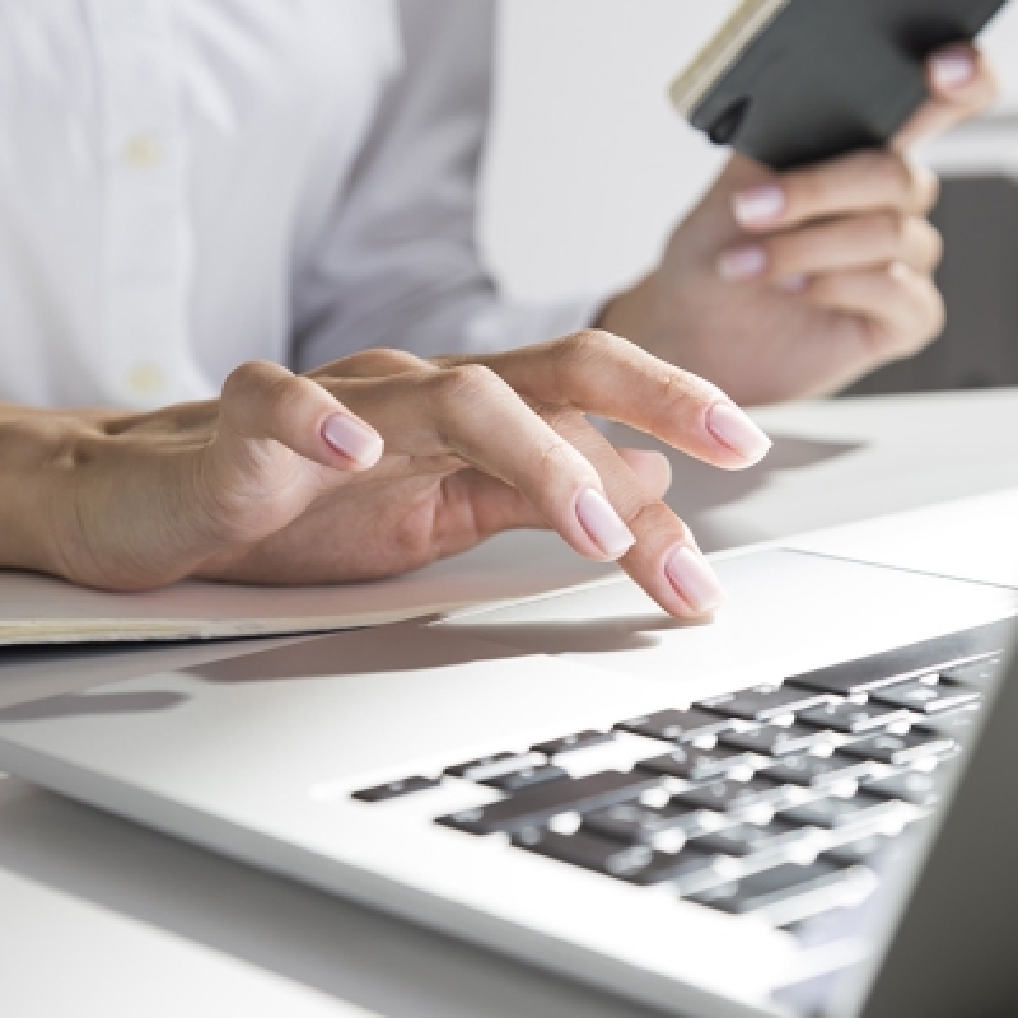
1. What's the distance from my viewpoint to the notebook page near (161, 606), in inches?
27.3 in
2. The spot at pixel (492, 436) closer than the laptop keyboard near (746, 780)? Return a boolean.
false
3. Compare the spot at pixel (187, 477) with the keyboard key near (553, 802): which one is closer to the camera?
the keyboard key near (553, 802)
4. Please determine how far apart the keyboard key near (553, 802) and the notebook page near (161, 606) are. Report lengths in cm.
24.1 cm
